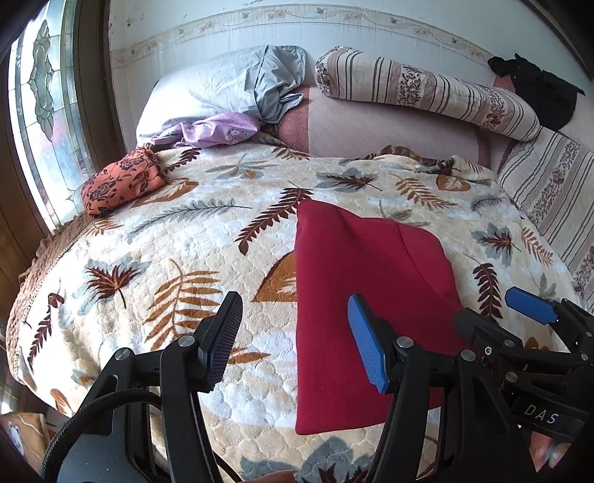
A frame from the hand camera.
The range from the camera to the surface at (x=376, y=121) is 23 inches.
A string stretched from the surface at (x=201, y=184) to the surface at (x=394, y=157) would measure 21 inches.
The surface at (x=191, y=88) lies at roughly 25 inches from the camera.
